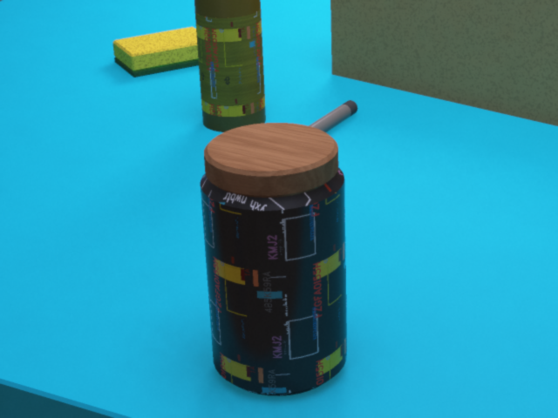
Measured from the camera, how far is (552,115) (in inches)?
39.51

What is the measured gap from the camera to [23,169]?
3.158 feet

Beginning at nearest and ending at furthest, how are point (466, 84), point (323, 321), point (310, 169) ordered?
point (310, 169), point (323, 321), point (466, 84)

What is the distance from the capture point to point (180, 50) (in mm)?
1177

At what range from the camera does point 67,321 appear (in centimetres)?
73.5

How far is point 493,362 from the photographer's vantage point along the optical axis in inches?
26.52

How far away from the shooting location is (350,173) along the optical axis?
3.047 feet

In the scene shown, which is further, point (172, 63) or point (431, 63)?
point (172, 63)

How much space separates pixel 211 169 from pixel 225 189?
0.55 inches

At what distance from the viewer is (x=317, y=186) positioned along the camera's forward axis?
60.3cm

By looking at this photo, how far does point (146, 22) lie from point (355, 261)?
2.114 ft

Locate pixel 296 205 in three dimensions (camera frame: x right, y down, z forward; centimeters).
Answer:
(0.9, -0.2, 59.7)

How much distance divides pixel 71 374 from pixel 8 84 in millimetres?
551

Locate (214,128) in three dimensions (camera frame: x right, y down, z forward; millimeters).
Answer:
(-58, -72, 1024)

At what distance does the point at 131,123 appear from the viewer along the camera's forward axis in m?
1.05

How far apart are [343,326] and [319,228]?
76mm

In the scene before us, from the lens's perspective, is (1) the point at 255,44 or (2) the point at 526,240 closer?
(2) the point at 526,240
